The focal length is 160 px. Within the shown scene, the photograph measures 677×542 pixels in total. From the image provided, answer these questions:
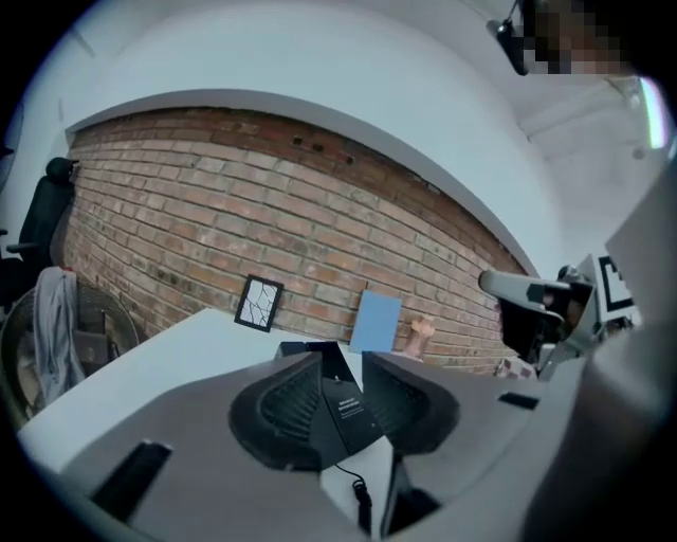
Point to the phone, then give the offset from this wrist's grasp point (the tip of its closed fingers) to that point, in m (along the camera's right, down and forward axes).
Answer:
(342, 400), offset (-0.006, 0.144, 0.095)

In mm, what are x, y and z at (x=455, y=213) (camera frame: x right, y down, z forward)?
(513, -263, 600)

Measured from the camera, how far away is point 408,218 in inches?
21.64

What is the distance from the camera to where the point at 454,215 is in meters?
0.60

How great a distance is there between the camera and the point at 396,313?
526 millimetres

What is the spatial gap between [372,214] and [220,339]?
57.6 cm

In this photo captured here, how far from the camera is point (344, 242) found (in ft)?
1.65

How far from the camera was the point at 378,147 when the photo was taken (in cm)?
44.3

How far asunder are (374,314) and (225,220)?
564 mm

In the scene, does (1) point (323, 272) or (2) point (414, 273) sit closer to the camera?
(1) point (323, 272)

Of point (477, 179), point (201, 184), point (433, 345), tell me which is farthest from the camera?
point (433, 345)

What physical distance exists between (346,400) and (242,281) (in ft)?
1.38

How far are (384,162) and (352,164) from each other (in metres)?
0.13

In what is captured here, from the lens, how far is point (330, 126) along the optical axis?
1.325ft

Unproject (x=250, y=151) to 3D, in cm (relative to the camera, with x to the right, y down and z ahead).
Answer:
(-30.1, -40.0, 41.3)

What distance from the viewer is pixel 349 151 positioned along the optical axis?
48.5cm

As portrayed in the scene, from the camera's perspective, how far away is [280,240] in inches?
18.06
